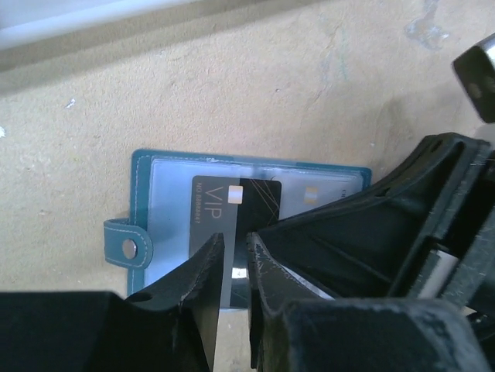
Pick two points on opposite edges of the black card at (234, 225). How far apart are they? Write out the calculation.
Physical size ~ 8.3 cm
Opposite edges: (229, 306), (237, 178)
Size in pixels = sqrt((237 - 229)**2 + (306 - 178)**2) = 128 px
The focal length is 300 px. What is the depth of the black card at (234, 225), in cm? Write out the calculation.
Distance from the camera = focal length * physical size / size in pixels = 300 * 8.3 / 128 = 19.5 cm
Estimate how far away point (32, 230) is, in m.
0.164
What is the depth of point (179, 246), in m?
0.177
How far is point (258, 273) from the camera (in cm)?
9.1
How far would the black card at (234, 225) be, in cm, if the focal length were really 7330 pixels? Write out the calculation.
Distance from the camera = focal length * physical size / size in pixels = 7330 * 8.3 / 128 = 475.3 cm
